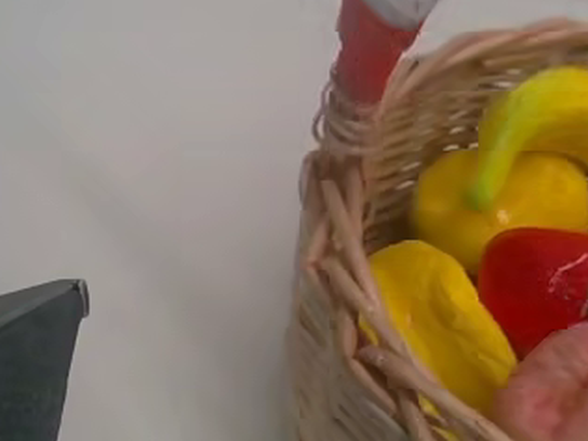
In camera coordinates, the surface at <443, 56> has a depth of 9.1 inches.
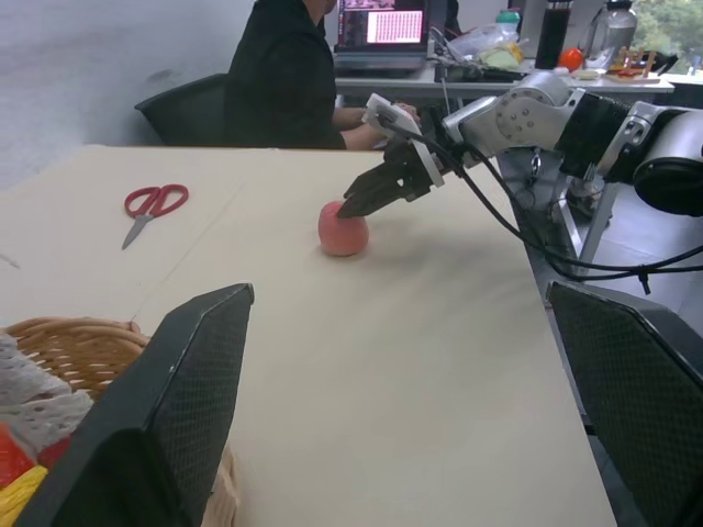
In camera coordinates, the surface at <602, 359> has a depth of 3.2 inches.
